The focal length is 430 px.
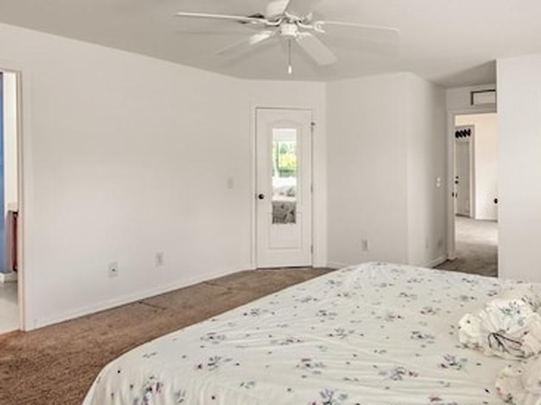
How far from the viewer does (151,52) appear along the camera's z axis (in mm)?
4229

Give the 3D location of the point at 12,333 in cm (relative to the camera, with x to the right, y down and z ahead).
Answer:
(-198, 100, 378)

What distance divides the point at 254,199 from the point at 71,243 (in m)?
2.16

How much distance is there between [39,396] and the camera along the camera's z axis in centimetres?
274

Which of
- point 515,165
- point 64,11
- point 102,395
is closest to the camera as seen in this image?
point 102,395

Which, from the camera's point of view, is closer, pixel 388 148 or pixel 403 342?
pixel 403 342

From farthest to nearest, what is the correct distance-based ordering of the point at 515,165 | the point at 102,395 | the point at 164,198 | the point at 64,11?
1. the point at 164,198
2. the point at 515,165
3. the point at 64,11
4. the point at 102,395

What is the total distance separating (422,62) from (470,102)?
5.39ft

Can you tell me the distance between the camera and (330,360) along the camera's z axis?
1560mm

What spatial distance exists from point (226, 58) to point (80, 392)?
3.07 metres

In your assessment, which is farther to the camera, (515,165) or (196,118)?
(196,118)

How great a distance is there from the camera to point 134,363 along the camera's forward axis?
1666 millimetres

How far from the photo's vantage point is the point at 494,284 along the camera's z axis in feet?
7.80

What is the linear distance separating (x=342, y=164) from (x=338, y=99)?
83cm

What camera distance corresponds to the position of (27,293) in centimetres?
382

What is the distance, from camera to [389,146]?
193 inches

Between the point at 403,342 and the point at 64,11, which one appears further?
the point at 64,11

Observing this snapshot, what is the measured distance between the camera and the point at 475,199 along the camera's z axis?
9.70 metres

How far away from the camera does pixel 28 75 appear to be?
3677 mm

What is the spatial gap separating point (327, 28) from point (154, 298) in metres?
3.10

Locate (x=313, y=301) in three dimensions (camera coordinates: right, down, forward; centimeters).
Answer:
(23, 50, 225)

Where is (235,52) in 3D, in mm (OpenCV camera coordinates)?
(-327, -1450, 4063)

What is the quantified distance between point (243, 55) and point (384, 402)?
3.60m
